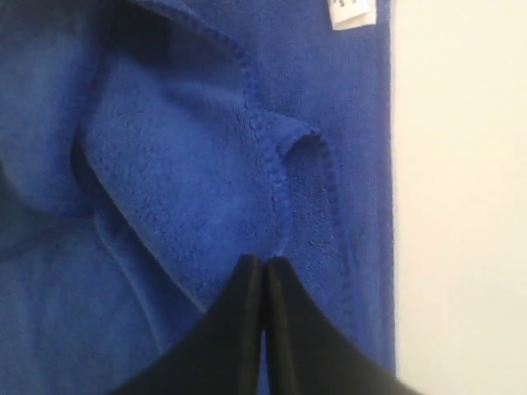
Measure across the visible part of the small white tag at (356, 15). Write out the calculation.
True size ≈ 1.8 cm
Opposite edges: (329, 15), (375, 15)
Size in the image = 375 - 329 = 46 px
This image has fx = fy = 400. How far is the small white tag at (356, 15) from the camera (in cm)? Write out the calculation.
Depth = focal length · true size / size in the image = 400 · 1.8 / 46 = 15.7 cm
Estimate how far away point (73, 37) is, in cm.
18.4
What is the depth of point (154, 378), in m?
0.061
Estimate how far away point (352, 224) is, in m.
0.164
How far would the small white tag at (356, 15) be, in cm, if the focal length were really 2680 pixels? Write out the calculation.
Depth = focal length · true size / size in the image = 2680 · 1.8 / 46 = 104.9 cm
